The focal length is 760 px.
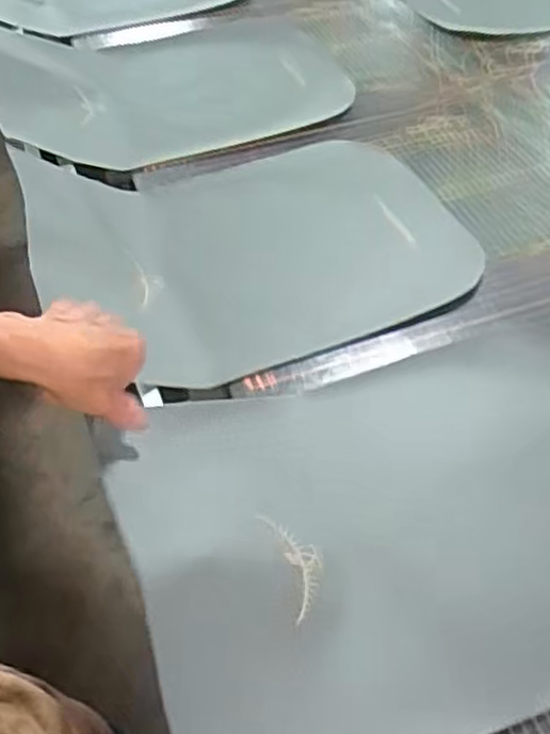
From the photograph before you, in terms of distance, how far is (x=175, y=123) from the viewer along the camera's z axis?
1.06 meters

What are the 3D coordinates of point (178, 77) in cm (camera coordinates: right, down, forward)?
(-13.5, -40.7, 106.0)

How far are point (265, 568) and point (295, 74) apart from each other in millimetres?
856

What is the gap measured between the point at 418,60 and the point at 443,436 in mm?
671

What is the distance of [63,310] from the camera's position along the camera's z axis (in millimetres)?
550

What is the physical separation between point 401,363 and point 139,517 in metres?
0.29

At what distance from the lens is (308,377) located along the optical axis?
2.410 ft

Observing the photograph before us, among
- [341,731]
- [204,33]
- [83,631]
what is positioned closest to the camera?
[341,731]

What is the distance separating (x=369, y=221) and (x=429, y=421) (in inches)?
11.02

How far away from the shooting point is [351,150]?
942 mm

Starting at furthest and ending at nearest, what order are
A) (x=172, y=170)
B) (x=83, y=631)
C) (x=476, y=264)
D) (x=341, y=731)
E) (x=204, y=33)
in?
(x=83, y=631), (x=204, y=33), (x=172, y=170), (x=476, y=264), (x=341, y=731)

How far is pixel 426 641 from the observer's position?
56.9 centimetres

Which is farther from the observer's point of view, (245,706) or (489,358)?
(489,358)

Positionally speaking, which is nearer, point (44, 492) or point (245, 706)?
point (245, 706)

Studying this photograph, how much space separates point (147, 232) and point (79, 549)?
2.588 ft

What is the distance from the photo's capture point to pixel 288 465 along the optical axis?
0.66 m

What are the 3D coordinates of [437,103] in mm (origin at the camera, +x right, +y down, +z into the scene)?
(218, -353, 1019)

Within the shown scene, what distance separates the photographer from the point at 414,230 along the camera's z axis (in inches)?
33.65

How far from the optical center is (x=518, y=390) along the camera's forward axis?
70.4cm

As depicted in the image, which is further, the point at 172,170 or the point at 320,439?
the point at 172,170

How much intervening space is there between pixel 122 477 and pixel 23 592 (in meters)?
0.97

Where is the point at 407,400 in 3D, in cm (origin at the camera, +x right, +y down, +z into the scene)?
(12.1, 3.0, 70.0)

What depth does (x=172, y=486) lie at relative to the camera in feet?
2.01
